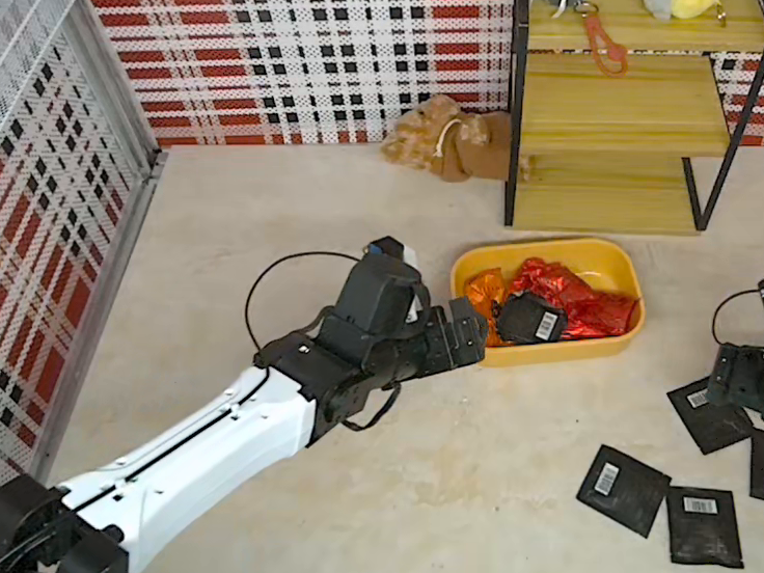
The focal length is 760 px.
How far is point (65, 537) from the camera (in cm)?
45.2
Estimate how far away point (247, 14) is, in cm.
109.3
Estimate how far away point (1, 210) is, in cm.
91.7
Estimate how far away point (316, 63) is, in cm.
117.4
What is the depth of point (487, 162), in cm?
109.9
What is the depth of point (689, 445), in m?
0.923
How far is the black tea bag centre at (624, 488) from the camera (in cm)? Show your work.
Opposite edges: (587, 470), (660, 507)
Actual size ≈ 9.2 cm
Size in the image = sqrt((660 - 587)^2 + (507 - 470)^2) = 82 px
Depth = focal length * actual size / size in the image = 760 * 9.2 / 82 = 85.3 cm
